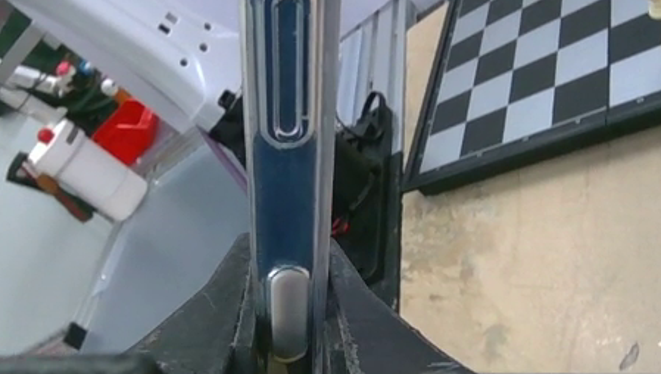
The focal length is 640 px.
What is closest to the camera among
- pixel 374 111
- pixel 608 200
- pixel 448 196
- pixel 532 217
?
pixel 608 200

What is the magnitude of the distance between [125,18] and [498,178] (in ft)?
0.91

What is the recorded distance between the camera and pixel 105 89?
1525 millimetres

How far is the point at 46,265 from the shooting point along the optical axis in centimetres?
291.1

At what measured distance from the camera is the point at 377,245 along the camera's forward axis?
19.11 inches

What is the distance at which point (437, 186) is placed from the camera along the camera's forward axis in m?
0.47

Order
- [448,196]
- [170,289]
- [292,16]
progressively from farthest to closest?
1. [170,289]
2. [448,196]
3. [292,16]

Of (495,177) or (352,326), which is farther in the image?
(495,177)

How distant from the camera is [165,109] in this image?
487 millimetres

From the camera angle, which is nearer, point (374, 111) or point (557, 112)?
point (557, 112)

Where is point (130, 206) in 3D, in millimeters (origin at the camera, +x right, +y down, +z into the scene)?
(-307, 30, 963)

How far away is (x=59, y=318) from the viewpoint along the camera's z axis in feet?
9.33

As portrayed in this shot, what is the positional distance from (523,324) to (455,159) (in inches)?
5.40

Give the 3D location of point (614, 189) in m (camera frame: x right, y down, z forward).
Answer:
(0.161, 0.001, 0.371)

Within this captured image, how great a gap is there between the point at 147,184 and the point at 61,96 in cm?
80.1

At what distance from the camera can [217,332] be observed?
0.09 m

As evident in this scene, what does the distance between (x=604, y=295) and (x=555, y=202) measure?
76mm

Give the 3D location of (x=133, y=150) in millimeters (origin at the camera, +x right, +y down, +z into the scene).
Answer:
(-427, -78, 1357)

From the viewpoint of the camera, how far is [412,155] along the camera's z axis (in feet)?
1.64

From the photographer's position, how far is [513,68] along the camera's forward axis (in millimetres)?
471

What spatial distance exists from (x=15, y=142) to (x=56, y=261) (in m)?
0.64

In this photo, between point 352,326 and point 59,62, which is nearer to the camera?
point 352,326

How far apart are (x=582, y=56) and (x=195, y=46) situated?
262mm
